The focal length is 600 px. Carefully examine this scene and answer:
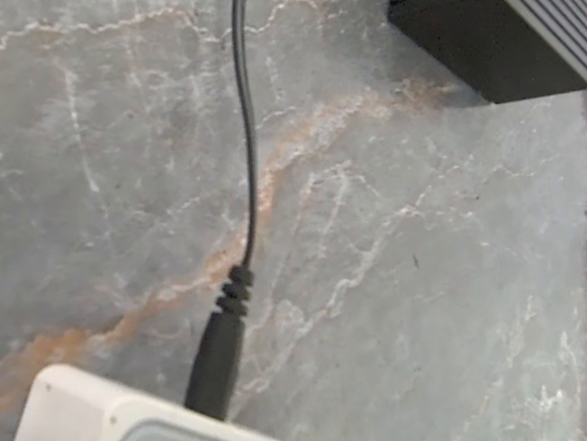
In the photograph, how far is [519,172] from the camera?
9.97 inches

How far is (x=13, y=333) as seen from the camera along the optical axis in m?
0.10

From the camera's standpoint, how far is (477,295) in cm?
22.8

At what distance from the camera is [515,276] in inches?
9.85

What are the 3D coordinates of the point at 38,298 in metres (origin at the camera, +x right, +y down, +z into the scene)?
(-0.044, 0.013, 0.101)

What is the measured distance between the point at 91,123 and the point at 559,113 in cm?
22.1

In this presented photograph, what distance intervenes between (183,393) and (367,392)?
0.07m

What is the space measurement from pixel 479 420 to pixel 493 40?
110 mm

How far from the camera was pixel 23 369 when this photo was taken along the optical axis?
0.10 meters

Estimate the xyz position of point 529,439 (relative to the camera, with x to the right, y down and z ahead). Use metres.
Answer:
(0.074, 0.069, 0.256)

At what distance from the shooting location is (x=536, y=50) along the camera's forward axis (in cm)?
20.1

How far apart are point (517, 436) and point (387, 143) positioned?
11.6 centimetres

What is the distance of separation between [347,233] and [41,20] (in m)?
0.10

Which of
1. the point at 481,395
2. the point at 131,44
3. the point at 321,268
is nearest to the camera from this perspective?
the point at 131,44

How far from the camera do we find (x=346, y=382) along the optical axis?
0.565 feet

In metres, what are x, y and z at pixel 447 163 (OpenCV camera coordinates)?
(0.044, -0.017, 0.215)

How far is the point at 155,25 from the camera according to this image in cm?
12.1

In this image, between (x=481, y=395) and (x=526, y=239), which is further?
(x=526, y=239)

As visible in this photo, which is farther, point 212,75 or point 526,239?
point 526,239

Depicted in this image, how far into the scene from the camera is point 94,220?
0.11 meters

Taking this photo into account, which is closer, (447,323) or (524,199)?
(447,323)

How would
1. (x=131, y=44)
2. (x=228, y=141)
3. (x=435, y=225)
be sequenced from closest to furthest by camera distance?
1. (x=131, y=44)
2. (x=228, y=141)
3. (x=435, y=225)
